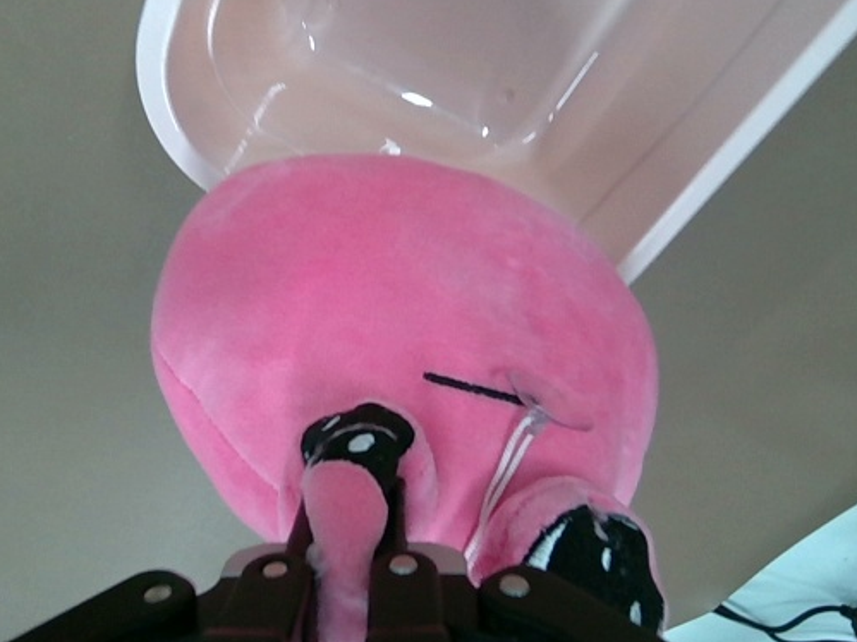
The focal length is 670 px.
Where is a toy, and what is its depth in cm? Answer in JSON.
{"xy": [378, 320], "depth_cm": 19.0}
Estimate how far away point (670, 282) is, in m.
0.474
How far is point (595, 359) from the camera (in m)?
0.196
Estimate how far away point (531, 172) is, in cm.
41.0
